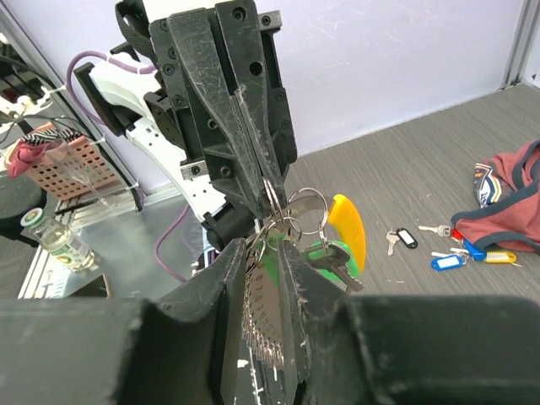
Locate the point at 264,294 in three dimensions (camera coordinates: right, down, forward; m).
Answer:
(0.000, 0.044, 0.166)

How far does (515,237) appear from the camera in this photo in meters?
0.506

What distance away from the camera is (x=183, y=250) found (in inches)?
28.63

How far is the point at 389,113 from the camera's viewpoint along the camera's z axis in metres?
0.866

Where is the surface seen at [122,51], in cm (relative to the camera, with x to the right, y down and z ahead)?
(-20.1, -21.7, 46.2)

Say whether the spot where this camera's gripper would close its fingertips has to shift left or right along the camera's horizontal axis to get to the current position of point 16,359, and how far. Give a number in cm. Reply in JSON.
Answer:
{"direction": "left", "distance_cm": 2.2}

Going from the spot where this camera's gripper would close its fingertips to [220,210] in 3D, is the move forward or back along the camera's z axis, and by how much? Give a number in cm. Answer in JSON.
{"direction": "forward", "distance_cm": 40.6}

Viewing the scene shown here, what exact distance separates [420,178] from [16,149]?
0.983m

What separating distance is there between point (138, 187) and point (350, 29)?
632 millimetres

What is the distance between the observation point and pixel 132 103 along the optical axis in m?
0.453

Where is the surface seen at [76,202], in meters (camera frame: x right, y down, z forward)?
(-0.554, -0.012, 0.963)

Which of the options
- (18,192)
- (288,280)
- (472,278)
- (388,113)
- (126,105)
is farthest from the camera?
(18,192)

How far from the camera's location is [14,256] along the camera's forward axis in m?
2.191

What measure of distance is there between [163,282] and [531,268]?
2.131ft

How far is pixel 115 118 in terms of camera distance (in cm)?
51.3

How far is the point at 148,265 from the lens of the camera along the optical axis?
0.725 metres

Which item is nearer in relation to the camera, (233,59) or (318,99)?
(233,59)

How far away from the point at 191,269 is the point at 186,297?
2.060 feet

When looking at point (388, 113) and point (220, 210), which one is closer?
point (220, 210)

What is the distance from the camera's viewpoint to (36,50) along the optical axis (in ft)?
2.017

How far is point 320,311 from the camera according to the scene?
7.0 centimetres

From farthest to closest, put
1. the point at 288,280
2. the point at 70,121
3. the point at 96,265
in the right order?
the point at 96,265, the point at 70,121, the point at 288,280

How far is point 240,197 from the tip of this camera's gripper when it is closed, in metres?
0.043

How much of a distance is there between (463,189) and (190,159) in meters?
0.602

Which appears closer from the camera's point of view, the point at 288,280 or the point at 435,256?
the point at 288,280

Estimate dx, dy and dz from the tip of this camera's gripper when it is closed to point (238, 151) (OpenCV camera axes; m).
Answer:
(-0.011, -0.044, 0.011)

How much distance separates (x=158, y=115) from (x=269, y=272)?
252 mm
